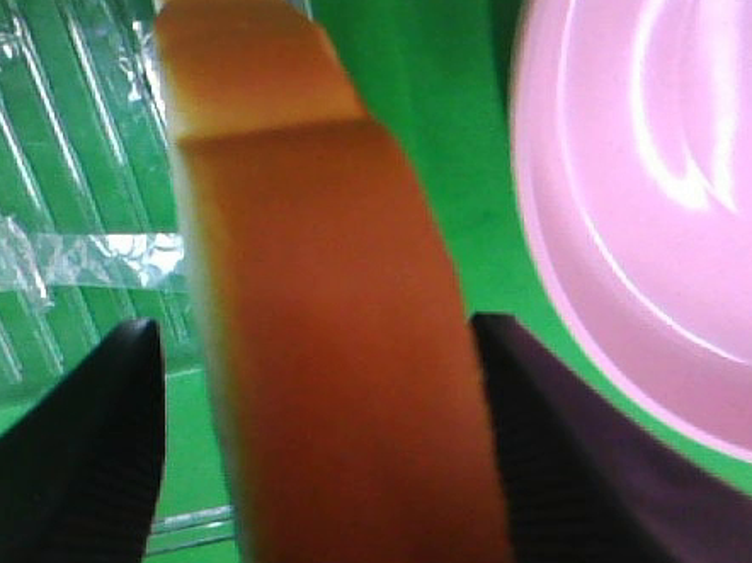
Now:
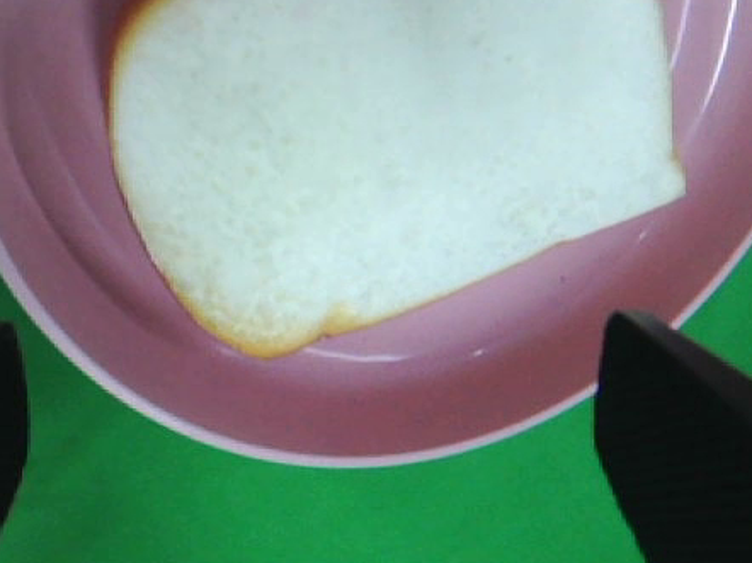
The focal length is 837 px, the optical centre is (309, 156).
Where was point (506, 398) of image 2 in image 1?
out of view
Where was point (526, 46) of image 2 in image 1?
out of view
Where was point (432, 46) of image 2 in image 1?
out of view
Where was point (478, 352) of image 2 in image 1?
out of view
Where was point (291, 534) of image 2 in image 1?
hidden
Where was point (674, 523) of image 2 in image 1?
on the gripper
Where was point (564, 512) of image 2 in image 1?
out of view
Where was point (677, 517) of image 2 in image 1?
on the gripper
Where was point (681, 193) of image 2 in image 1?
out of view
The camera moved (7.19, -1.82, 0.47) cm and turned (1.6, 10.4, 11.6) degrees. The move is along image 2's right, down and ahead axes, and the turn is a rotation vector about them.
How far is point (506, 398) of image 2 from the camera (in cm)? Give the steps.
Same point in image 1: out of view, so can't triangulate
Estimated depth ≈ 22.8 cm
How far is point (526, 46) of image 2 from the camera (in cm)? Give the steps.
Same point in image 1: out of view, so can't triangulate
Estimated depth ≈ 18.7 cm
